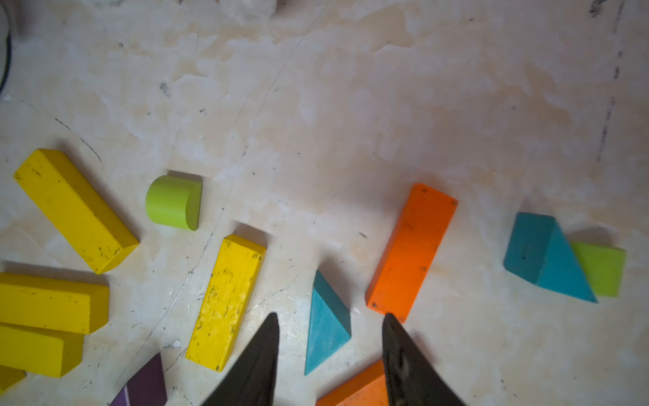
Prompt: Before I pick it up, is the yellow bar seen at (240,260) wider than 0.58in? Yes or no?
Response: yes

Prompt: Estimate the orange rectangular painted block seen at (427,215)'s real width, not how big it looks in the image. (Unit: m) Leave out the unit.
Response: 0.032

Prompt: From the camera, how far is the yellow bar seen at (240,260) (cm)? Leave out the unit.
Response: 16.4

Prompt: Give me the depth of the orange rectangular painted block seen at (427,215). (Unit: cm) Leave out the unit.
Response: 16.0

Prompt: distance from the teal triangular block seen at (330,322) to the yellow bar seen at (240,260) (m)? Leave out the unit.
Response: 0.075

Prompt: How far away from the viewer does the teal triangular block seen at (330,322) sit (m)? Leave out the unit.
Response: 0.153

